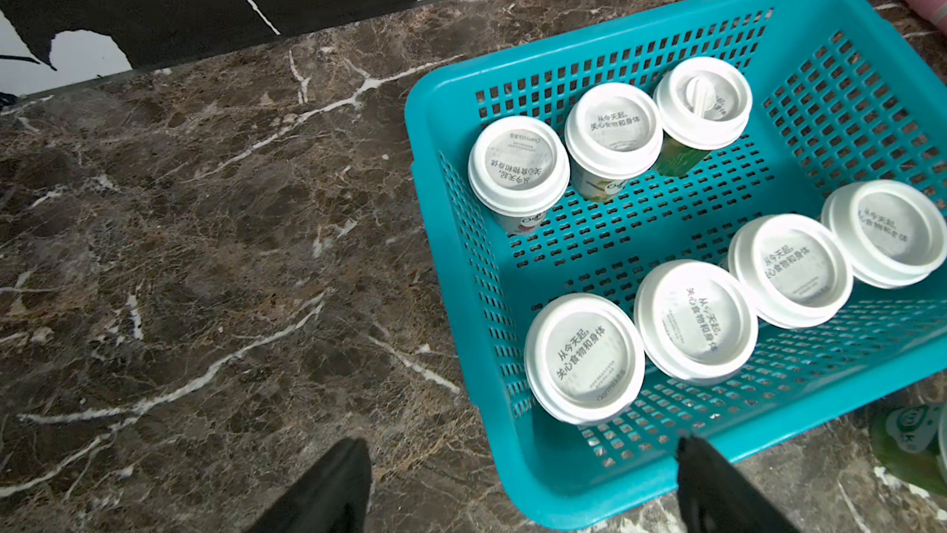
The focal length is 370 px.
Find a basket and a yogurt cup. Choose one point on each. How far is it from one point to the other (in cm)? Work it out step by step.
Basket: at (855, 115), depth ~ 29.2 cm
Yogurt cup: at (518, 161), depth ~ 26.7 cm
Difference in the image plane ~ 26.7 cm
Depth difference = 29.2 - 26.7 = 2.5 cm
Straight-line distance = sqrt(difference in the image plane**2 + depth difference**2) = sqrt(26.7**2 + 2.5**2) = 26.8 cm
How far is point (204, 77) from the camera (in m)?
0.383
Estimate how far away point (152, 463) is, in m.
0.267
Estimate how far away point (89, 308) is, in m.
0.304
